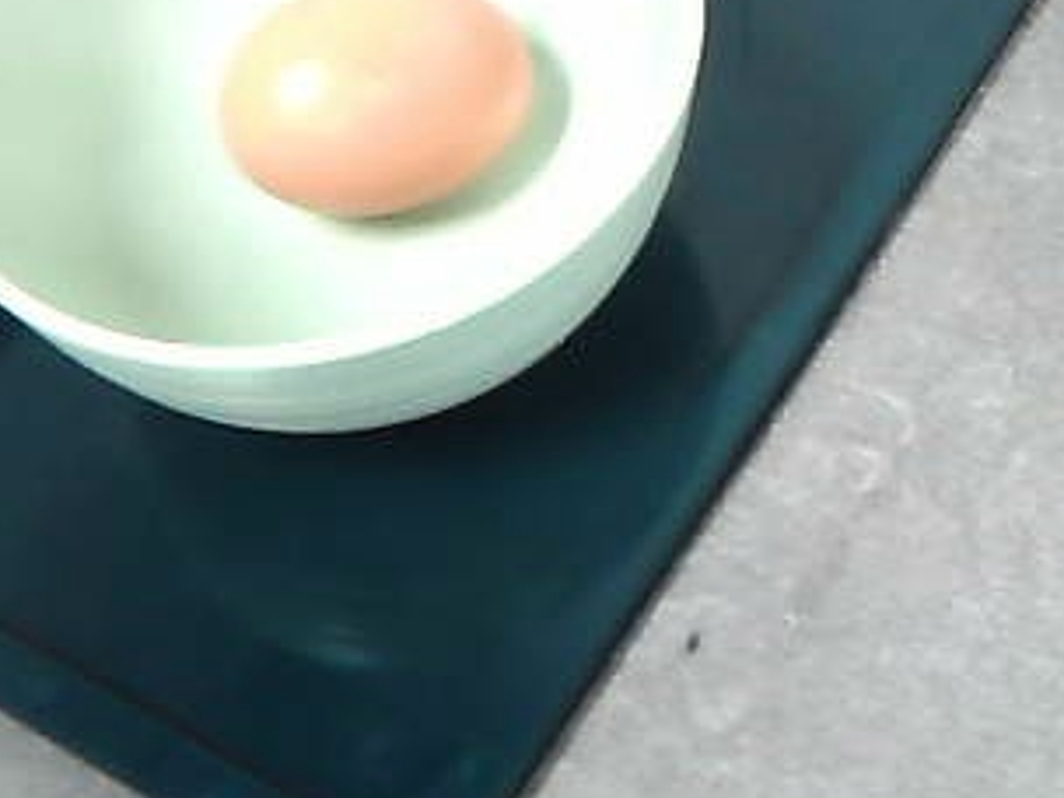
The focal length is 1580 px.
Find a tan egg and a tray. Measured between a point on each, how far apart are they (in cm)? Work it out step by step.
Tan egg: pixel (379, 92), depth ≈ 28.4 cm
Tray: pixel (330, 642), depth ≈ 28.0 cm
Difference in the image plane ≈ 9.9 cm
Depth difference = 28.4 − 28.0 = 0.4 cm
Total distance = √(difference in the image plane² + depth difference²) = √(9.9² + 0.4²) = 9.9 cm
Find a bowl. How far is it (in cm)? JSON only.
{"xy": [75, 180], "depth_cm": 29.0}
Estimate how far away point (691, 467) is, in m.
0.286
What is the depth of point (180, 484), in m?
0.298
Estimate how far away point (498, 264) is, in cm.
30.5
